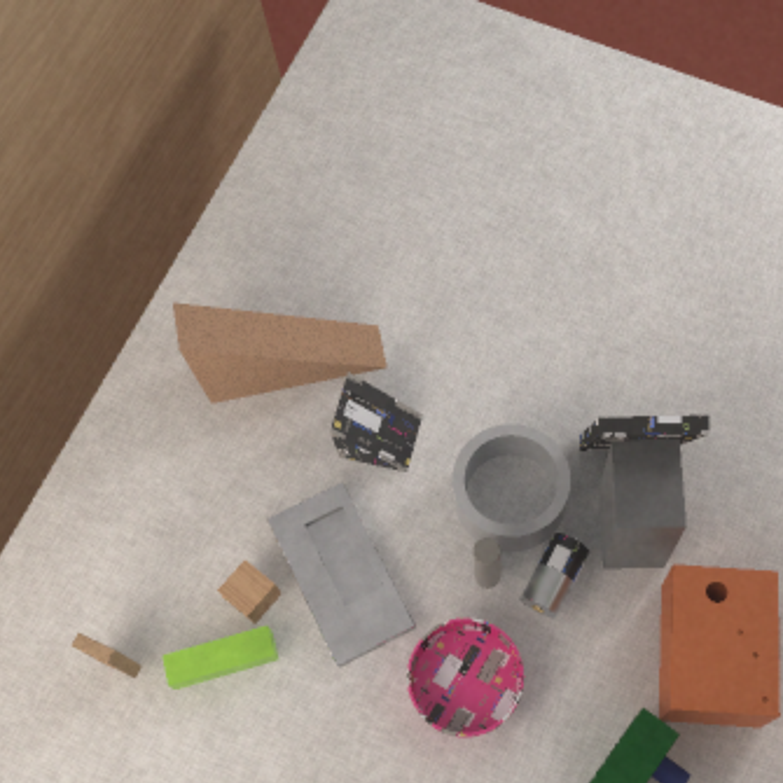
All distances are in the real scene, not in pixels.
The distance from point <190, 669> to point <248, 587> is 77 millimeters.
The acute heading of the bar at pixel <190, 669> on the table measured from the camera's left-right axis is 15°.
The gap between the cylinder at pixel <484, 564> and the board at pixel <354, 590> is 61 millimeters.
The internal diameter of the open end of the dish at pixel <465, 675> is 86 millimeters.
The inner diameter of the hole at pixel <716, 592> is 16 millimeters.
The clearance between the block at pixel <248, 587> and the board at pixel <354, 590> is 15 millimeters.
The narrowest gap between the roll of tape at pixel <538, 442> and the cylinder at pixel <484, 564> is 12 millimeters.
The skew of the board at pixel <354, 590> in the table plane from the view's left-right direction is 64°.
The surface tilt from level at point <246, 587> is 0°.
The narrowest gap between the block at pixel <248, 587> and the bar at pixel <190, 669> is 9 millimeters.
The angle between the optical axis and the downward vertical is 23°.
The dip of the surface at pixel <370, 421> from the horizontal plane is 46°.
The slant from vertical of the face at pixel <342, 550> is 90°.
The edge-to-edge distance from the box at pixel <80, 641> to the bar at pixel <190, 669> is 22 millimeters.
